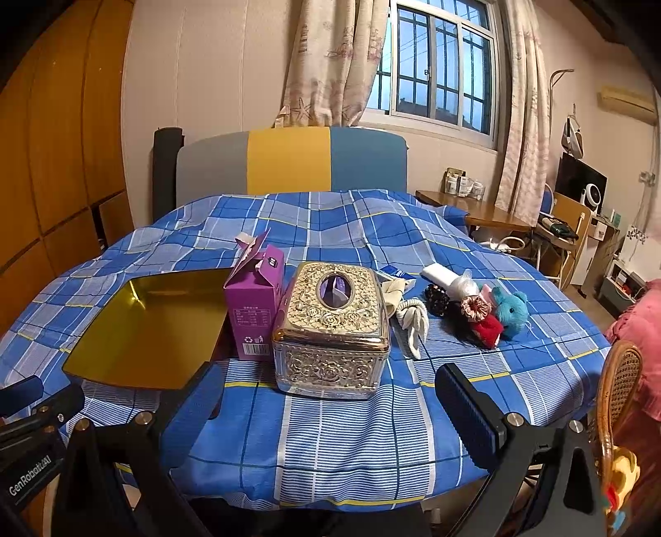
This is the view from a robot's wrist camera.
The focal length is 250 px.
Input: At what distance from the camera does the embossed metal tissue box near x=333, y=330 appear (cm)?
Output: Estimated at 24.2 cm.
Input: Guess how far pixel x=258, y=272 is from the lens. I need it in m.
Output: Maybe 0.279 m.
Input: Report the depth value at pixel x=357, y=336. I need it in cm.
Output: About 24.0 cm from the camera.
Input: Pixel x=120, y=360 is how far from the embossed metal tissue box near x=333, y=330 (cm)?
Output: Best guess: 35.8 cm.
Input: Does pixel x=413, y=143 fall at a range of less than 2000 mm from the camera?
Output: yes
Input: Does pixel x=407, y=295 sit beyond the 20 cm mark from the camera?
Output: yes
